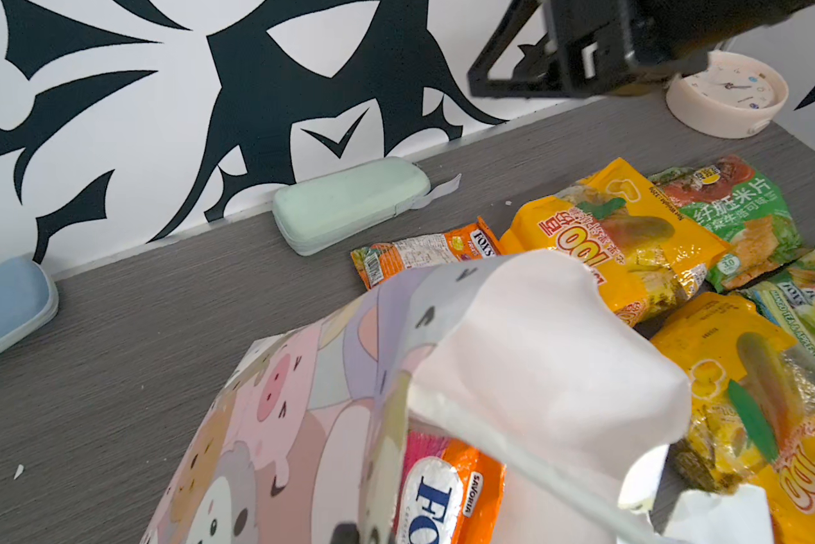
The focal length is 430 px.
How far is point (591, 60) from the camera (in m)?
0.21
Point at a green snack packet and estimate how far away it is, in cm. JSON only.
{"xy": [725, 194], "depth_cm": 46.2}
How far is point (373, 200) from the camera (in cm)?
47.2
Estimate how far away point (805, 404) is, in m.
0.33
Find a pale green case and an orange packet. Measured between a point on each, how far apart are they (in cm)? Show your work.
Pale green case: pixel (327, 207), depth ≈ 46.4 cm
Orange packet: pixel (468, 243), depth ≈ 46.2 cm
Difference in the image plane ≈ 15.5 cm
Depth difference = 46.4 - 46.2 = 0.2 cm
Total distance = √(difference in the image plane² + depth difference²) = √(15.5² + 0.2²) = 15.5 cm
